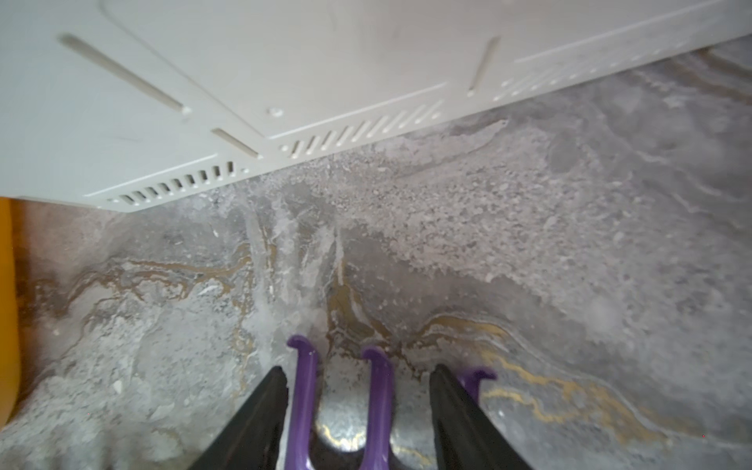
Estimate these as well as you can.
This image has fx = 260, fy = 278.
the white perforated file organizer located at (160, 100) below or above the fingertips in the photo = above
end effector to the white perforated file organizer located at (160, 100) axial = 0.5 cm
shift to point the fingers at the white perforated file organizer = 4.8 cm to the left, 8.6 cm up
